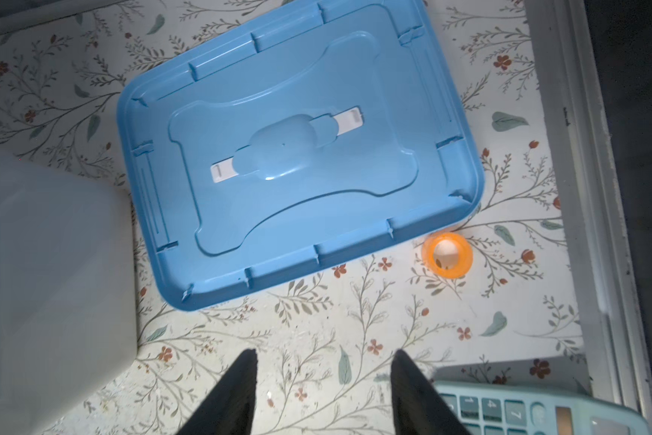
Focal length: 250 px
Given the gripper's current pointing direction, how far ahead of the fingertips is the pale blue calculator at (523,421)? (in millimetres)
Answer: 51 millimetres.
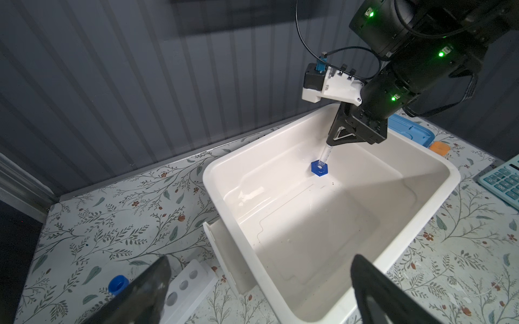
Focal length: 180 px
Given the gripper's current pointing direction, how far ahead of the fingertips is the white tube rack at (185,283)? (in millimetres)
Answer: 120 millimetres.
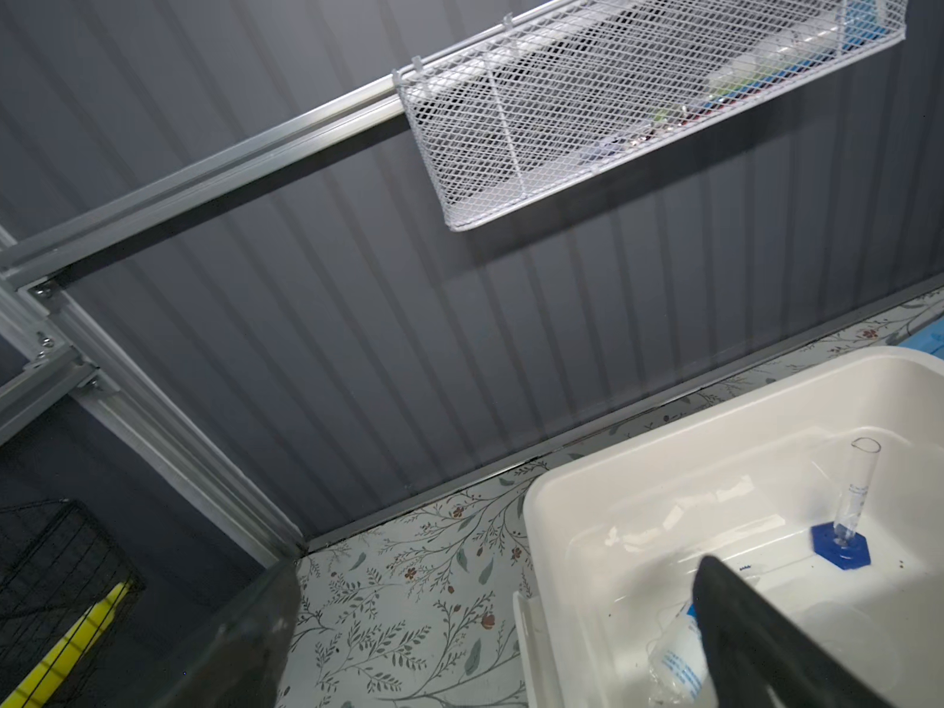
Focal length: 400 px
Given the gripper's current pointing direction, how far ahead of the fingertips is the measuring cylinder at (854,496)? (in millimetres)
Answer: 176 millimetres.
